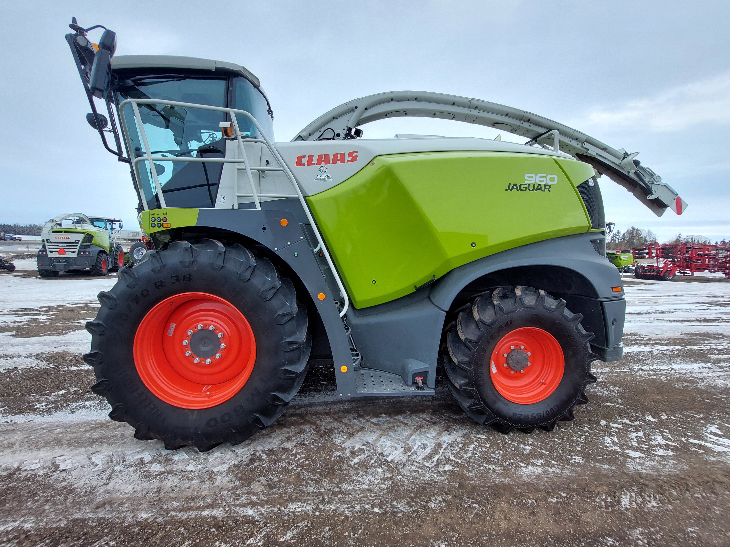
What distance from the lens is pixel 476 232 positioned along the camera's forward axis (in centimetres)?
235

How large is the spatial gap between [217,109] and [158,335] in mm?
1464

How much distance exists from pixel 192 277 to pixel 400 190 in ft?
4.59

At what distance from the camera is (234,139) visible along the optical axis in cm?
231

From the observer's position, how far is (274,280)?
84.3 inches

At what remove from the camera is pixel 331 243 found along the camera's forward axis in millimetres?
2366

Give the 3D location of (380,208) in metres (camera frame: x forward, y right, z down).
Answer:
(2.30, 0.10, -0.43)

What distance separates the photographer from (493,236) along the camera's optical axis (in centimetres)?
237

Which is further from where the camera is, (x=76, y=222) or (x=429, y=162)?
(x=76, y=222)

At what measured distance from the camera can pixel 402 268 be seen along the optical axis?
7.87 ft

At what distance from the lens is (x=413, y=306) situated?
2503 millimetres

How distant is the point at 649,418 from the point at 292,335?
276 cm

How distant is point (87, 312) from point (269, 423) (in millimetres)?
6050

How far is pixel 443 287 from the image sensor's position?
2.46 m

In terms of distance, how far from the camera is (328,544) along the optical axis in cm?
153

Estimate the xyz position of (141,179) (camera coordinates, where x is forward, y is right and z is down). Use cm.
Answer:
(266, -174, -74)

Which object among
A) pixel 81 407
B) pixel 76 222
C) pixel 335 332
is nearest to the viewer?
pixel 335 332

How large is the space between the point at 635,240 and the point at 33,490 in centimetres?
6216

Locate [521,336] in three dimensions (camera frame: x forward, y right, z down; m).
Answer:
(2.56, 1.13, 0.45)

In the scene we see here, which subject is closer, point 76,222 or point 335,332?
point 335,332

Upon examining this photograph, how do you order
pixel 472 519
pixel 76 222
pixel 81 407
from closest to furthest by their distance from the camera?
pixel 472 519
pixel 81 407
pixel 76 222

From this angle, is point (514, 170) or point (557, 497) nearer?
point (557, 497)

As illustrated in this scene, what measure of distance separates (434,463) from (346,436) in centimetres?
59
